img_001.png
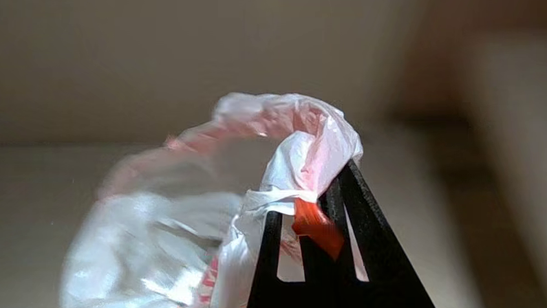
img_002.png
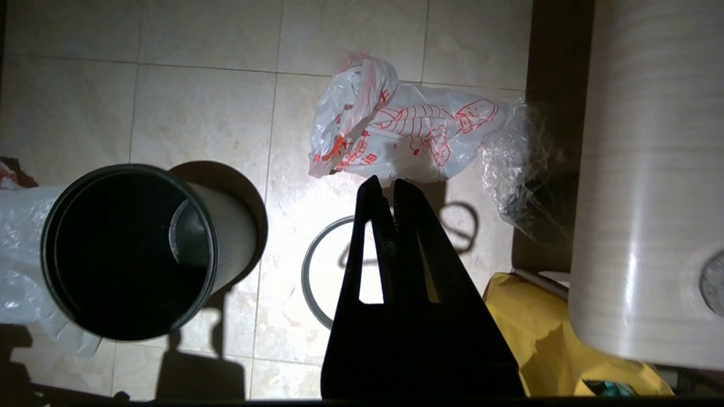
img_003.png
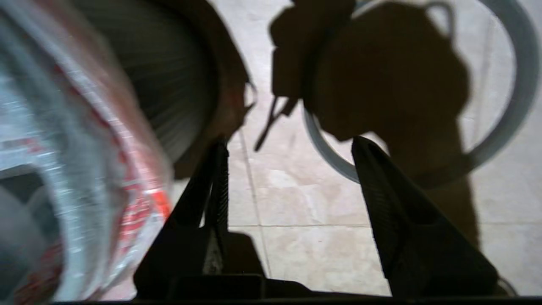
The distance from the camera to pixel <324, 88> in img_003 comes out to 13.6 in.
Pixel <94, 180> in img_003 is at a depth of 4.5 in.
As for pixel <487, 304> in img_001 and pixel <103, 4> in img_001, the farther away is pixel <487, 304> in img_001.
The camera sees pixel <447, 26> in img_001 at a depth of 29.3 in.
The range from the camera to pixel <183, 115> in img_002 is 31.5 in.
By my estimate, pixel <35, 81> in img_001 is 31.5 in from the camera.
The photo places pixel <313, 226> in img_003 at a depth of 17.4 in.
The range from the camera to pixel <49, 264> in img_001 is 33.1 in.
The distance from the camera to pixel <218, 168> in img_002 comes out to 30.6 in.
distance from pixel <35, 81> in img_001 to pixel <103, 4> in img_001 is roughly 9.9 in
